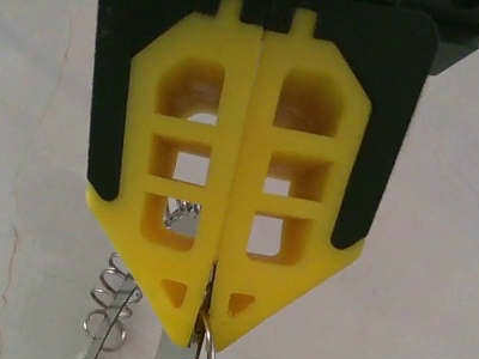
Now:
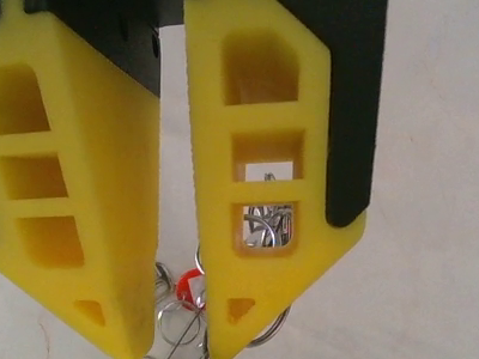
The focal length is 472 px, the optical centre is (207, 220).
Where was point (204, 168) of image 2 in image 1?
moved
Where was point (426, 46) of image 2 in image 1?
hidden
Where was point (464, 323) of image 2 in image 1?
out of view
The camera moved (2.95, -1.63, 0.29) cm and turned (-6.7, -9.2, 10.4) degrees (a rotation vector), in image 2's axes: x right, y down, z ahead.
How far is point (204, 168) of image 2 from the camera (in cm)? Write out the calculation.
Match in image 1: it moved, so can't triangulate
Estimated depth ≈ 6.9 cm
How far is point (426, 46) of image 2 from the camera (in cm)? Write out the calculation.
Match in image 1: hidden, so can't triangulate
Estimated depth ≈ 32.6 cm
